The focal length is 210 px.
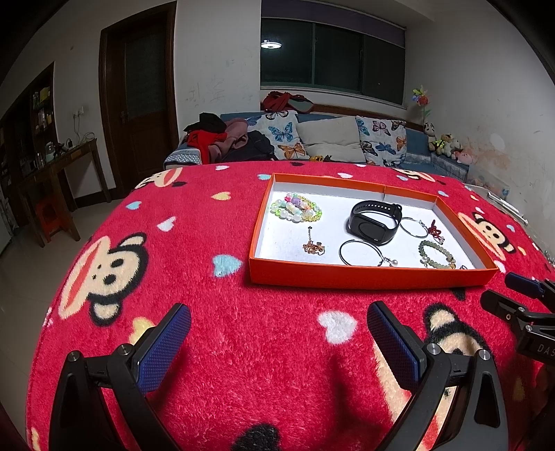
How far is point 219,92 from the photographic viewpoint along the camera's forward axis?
1.527 meters

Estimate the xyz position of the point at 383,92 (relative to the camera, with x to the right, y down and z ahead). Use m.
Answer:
(1.464, -2.062, 2.150)

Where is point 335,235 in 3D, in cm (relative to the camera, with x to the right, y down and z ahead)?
(6.7, -0.7, 24.2)

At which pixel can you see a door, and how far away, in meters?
(142, 115), 1.584 meters

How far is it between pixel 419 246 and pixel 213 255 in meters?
0.249

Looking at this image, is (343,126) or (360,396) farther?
(343,126)

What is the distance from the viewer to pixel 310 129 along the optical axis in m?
1.589

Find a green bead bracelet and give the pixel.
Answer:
(436, 255)

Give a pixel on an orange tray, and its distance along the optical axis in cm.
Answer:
(364, 276), 16.7 cm

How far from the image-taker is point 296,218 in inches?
10.25

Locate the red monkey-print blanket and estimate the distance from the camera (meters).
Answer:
(194, 243), 0.230 meters

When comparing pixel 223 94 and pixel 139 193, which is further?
pixel 223 94

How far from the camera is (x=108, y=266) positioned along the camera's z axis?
193mm

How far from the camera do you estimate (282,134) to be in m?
1.565

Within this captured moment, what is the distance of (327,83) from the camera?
2108mm

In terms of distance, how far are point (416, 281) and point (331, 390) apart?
125 millimetres

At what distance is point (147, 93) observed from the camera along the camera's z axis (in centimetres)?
146.9

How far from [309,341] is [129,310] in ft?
0.524

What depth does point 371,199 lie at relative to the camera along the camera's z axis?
317 mm

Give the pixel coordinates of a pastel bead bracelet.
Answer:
(296, 209)

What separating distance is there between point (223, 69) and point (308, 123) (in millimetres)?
936

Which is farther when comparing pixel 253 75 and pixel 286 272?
pixel 253 75

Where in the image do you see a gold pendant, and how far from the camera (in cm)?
(313, 246), 22.5 cm
